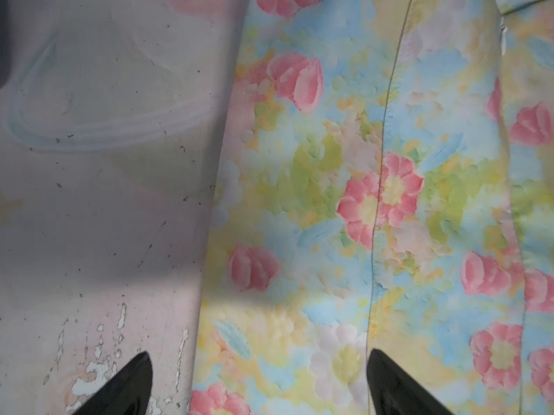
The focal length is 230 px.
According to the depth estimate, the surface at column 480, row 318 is 16.0 cm from the camera.
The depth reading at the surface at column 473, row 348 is 15.9 cm.
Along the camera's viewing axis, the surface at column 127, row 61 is 16.3 cm out.
